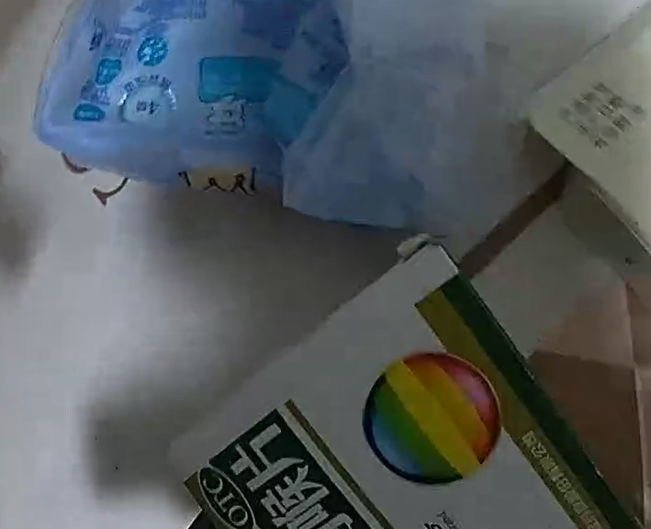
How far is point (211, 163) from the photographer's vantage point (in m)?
0.102

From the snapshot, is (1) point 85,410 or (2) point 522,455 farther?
(1) point 85,410

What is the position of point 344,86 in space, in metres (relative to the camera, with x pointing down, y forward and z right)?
(-0.030, 0.094, 0.002)

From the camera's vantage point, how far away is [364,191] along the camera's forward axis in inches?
3.91

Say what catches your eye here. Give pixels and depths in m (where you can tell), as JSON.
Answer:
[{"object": "green-and-white medicine box", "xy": [432, 497]}, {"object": "counter", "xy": [5, 318], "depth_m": 0.133}, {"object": "crumpled blue wrapper", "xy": [262, 74], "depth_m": 0.100}]

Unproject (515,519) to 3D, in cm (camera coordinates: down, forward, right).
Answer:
(4.3, 8.5, 3.1)

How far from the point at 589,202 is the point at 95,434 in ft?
0.398

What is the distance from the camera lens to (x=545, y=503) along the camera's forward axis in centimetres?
8.5

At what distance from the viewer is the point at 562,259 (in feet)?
0.342

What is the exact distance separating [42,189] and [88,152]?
0.036m

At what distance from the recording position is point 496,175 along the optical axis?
0.108 metres

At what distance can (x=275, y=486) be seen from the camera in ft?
0.309

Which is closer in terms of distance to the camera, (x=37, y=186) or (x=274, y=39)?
(x=274, y=39)

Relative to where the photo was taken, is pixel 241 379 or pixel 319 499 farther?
pixel 241 379

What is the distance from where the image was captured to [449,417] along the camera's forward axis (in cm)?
8.9

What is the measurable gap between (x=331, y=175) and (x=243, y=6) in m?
0.040

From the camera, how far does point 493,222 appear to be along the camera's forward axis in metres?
0.108
